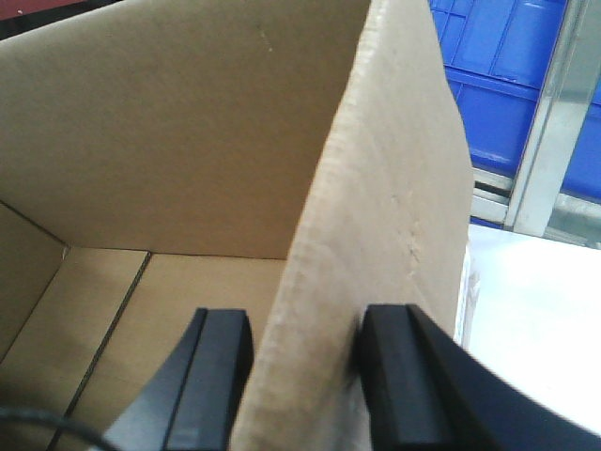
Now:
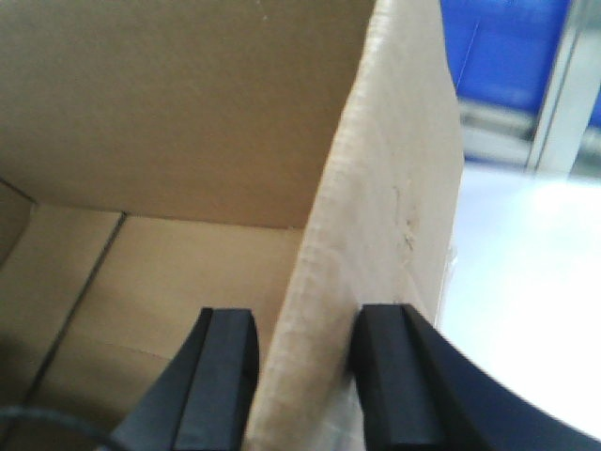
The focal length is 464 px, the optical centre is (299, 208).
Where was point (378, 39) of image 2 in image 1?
moved
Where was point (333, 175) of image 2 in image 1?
moved
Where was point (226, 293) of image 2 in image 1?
hidden
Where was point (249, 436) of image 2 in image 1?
moved
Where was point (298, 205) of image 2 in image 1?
hidden
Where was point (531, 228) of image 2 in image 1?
[508, 281]
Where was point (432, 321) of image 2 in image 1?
hidden
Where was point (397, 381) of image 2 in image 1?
on the gripper
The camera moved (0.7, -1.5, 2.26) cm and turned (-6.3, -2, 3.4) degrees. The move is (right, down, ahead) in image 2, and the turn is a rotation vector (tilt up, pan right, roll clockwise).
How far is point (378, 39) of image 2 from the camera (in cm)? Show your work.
Match in image 1: it moved, so can't triangulate
Depth: about 12.1 cm
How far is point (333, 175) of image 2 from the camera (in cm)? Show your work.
Match in image 1: it moved, so can't triangulate
Depth: about 10.1 cm
